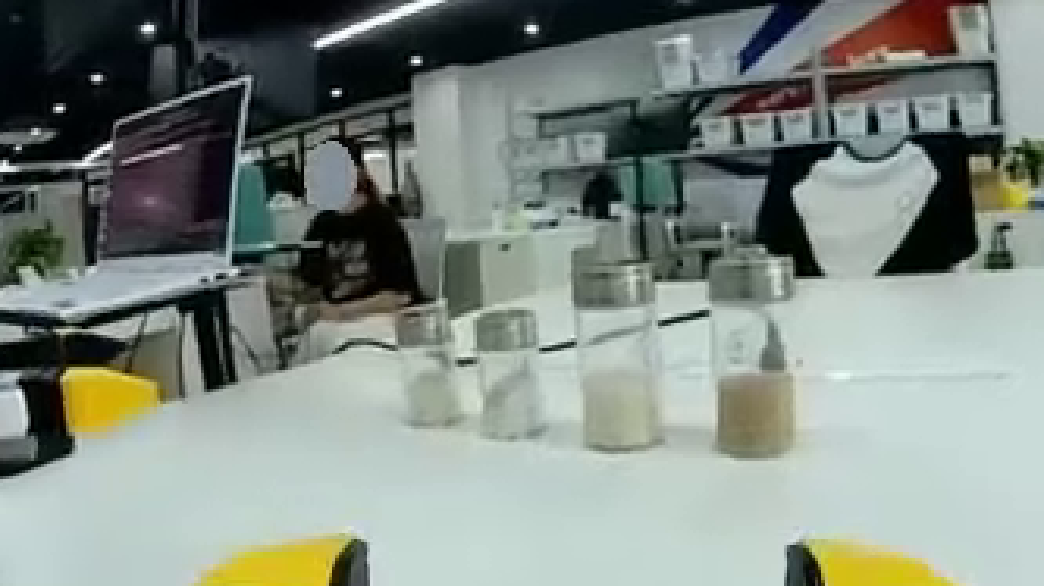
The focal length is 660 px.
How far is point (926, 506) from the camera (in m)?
0.288
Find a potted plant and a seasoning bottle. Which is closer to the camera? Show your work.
Potted plant: pixel (1033, 164), depth ≈ 257.7 cm
Seasoning bottle: pixel (754, 283), depth ≈ 38.0 cm
Comparison: 38.0 < 257.7
Closer: seasoning bottle
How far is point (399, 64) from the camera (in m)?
5.689
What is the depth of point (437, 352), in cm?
49.7
